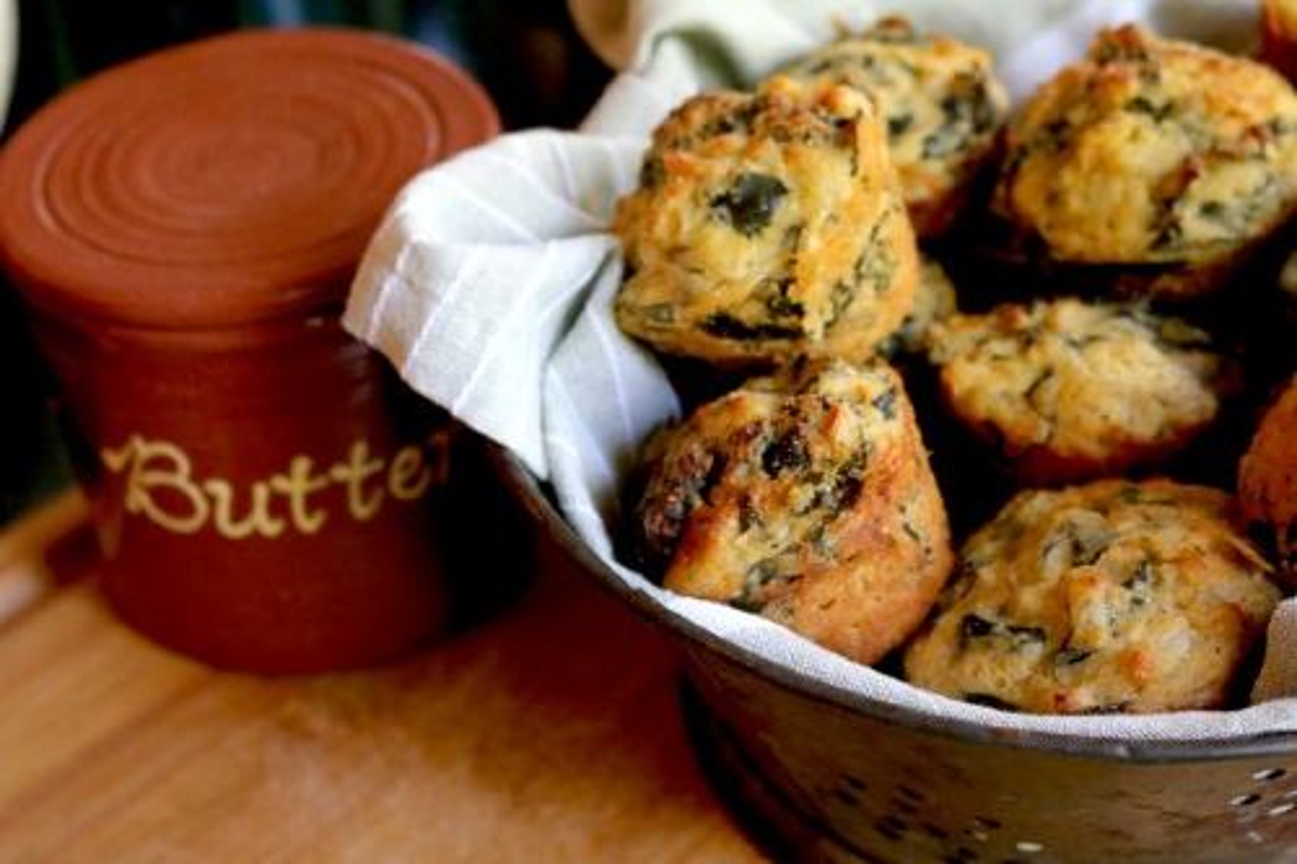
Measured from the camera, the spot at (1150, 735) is 45.2 cm away.
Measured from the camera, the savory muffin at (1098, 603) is 48.1 cm away.
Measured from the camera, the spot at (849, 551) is 49.1 cm away.
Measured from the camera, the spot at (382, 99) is 59.9 cm away.
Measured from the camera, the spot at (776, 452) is 49.4 cm away.
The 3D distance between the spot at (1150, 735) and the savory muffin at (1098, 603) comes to 3.6 cm.
